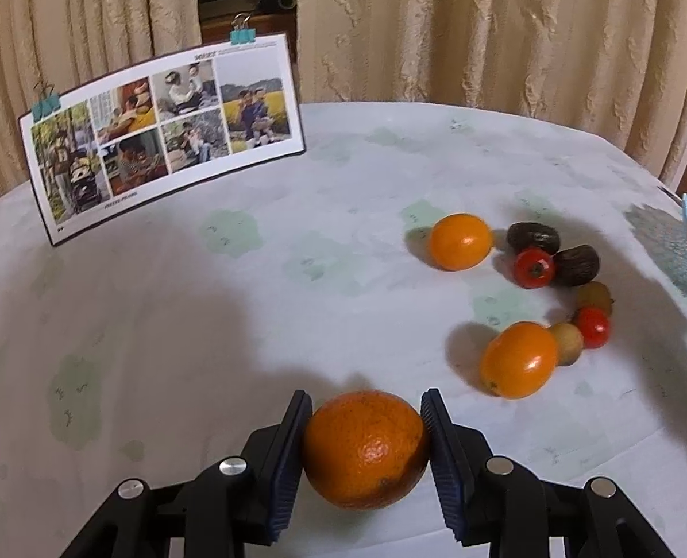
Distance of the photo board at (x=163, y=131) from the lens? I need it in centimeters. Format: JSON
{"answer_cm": 30.6}
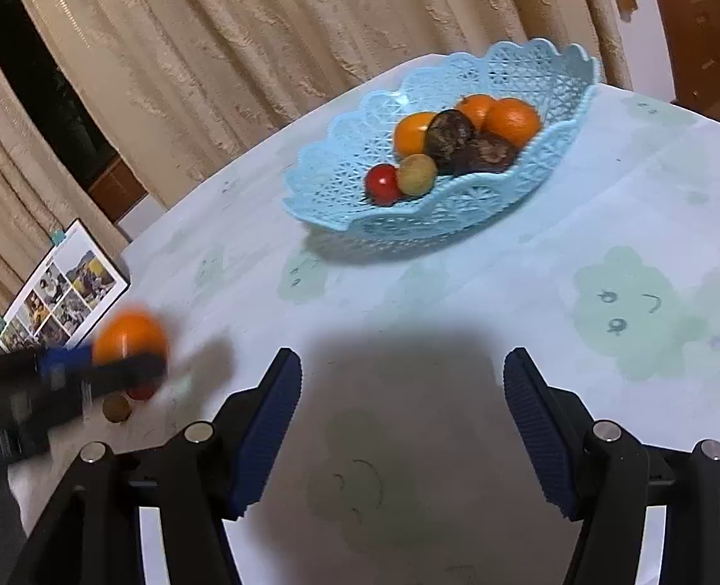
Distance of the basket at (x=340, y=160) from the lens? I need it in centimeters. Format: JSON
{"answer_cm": 30.8}
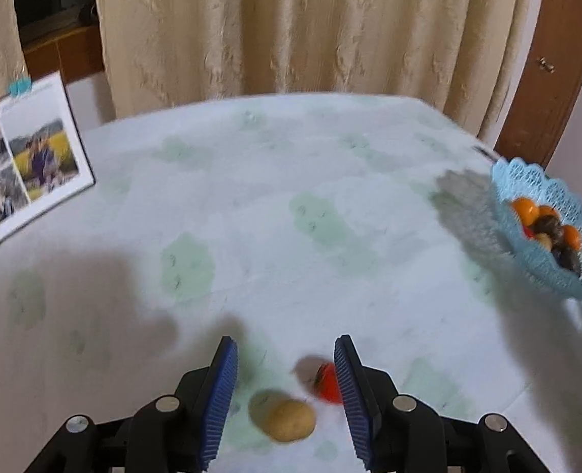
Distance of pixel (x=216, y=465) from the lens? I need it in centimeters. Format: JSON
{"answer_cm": 14.0}
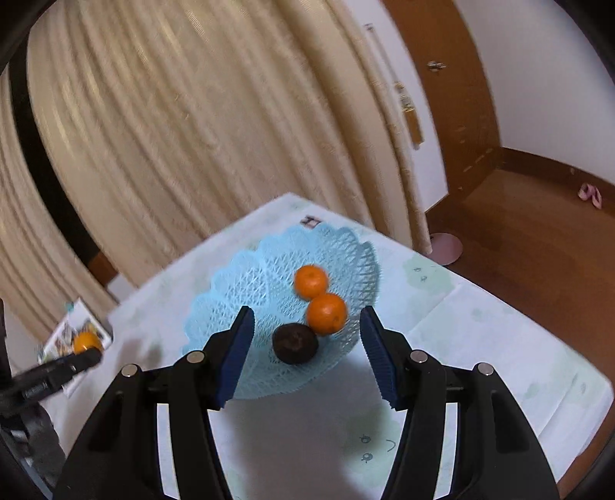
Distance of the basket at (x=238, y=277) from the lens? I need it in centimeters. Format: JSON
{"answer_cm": 31.5}
